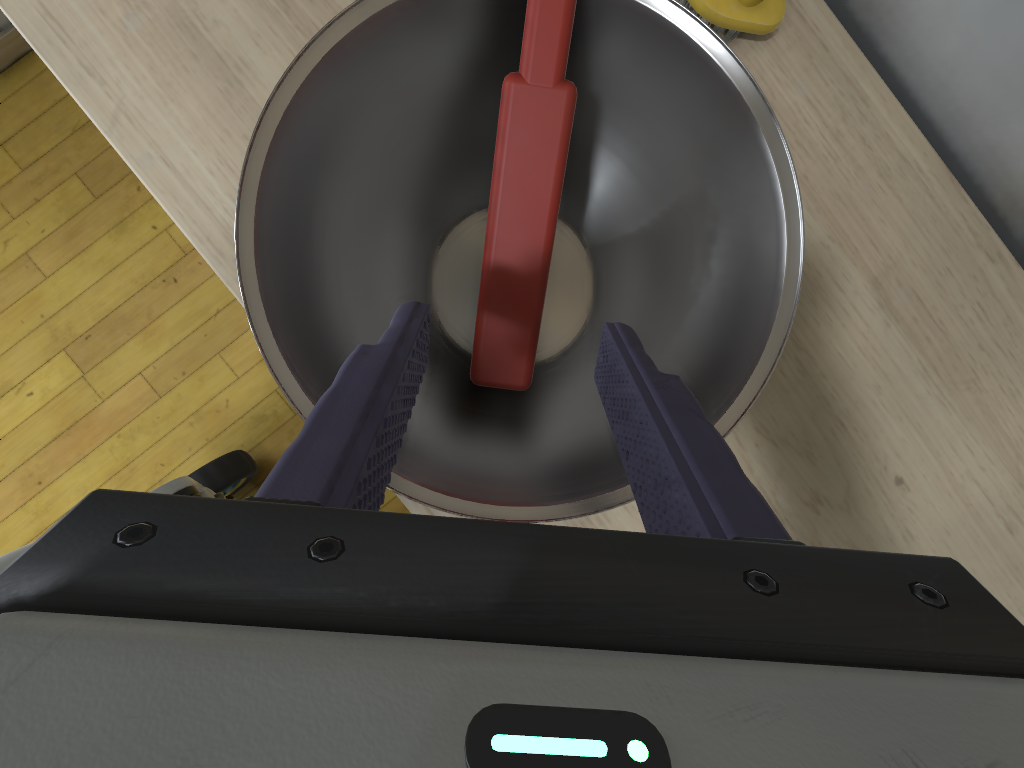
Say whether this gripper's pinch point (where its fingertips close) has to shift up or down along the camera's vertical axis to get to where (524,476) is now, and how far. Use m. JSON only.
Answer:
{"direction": "down", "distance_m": 0.066}

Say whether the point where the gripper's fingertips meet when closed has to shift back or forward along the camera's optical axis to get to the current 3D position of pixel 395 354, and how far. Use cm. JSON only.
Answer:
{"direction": "back", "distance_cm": 5.3}

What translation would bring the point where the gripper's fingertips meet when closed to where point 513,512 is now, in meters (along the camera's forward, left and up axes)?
(0.043, 0.000, -0.076)

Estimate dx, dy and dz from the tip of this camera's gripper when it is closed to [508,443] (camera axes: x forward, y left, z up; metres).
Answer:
(0.115, 0.003, -0.052)

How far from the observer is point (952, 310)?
0.39 meters

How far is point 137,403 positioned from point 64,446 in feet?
0.57

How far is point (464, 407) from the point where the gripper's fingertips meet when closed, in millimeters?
138

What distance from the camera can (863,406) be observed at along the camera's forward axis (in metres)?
0.38

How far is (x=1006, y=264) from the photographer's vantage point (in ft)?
1.27

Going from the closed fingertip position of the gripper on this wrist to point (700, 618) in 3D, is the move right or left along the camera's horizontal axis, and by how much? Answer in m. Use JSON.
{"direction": "right", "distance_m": 0.022}

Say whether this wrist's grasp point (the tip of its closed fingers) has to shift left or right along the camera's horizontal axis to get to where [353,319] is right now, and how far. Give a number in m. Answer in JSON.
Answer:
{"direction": "left", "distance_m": 0.094}

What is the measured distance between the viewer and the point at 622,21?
264 mm

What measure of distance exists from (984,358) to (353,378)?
0.46m

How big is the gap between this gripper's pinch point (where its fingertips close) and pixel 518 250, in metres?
0.09

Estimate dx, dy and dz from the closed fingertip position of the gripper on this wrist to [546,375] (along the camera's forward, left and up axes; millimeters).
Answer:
(155, -22, -10)

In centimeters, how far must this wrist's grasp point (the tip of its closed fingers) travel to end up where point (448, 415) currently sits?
13.3

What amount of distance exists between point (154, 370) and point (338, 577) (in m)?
1.29

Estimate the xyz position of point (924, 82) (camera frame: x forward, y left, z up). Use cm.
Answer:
(37.4, -28.5, 20.8)

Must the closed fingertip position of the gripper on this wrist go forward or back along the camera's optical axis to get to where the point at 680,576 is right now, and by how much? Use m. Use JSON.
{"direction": "back", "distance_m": 0.134}

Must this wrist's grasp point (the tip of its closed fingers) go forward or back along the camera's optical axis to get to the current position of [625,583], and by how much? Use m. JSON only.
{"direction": "back", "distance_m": 0.137}
